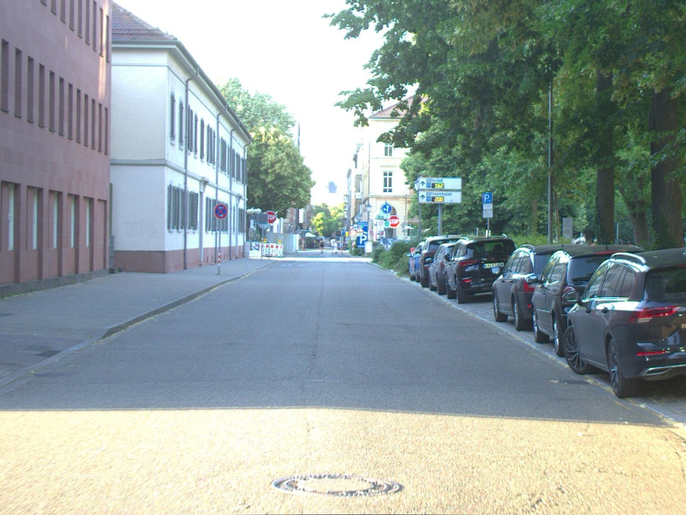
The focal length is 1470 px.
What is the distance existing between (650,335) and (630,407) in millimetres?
728

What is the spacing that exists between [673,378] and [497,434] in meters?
3.41

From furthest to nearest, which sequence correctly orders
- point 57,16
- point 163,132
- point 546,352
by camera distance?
1. point 163,132
2. point 57,16
3. point 546,352

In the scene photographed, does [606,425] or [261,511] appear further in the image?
[606,425]

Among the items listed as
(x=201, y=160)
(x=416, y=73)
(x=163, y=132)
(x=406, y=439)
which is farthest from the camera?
(x=201, y=160)

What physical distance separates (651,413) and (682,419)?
66 centimetres

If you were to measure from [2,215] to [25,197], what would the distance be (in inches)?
119

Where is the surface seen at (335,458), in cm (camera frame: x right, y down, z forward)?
(-5, 134, 983)

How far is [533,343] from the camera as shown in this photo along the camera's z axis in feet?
74.6

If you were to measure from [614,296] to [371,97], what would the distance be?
19296 mm

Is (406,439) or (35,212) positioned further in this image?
(35,212)

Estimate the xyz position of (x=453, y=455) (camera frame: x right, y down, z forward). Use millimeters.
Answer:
(785, 1396, 10450)

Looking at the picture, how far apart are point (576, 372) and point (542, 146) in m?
23.2

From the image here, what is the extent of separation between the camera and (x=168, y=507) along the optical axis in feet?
26.6

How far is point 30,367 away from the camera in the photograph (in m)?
17.3

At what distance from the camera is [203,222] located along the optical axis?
62847mm

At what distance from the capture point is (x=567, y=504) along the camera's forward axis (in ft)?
28.3

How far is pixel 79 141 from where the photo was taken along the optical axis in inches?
1573

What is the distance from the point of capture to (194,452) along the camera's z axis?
10151mm

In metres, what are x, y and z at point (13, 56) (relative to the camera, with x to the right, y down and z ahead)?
(-7.11, -4.30, 31.76)

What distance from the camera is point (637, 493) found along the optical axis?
9.14 metres

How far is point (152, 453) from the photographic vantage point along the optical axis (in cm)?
1007

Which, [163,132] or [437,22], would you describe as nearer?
[437,22]
